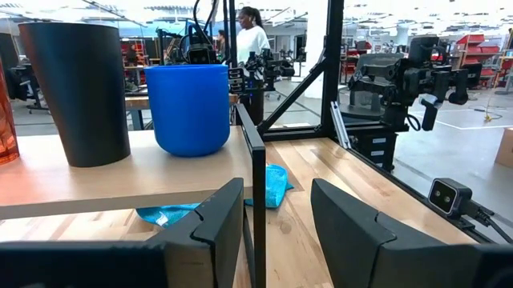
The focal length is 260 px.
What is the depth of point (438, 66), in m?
0.693
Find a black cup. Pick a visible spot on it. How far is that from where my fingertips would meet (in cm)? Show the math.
Where the fingertips would meet: at (282, 191), depth ≈ 11.0 cm
Black cup: at (72, 49), depth ≈ 21.3 cm
Ahead = object depth - fingertip depth = 21.3 - 11.0 = 10.3 cm
Right of the fingertips ≈ -16.5 cm
Down from the fingertips ≈ -10.0 cm
Distance = √(ahead² + right² + down²) = √(10.3² + (-16.5)² + (-10.0)²) = 21.9 cm
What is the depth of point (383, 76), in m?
0.870
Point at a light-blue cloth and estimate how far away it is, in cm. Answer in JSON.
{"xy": [164, 215], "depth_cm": 39.7}
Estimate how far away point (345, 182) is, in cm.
53.2
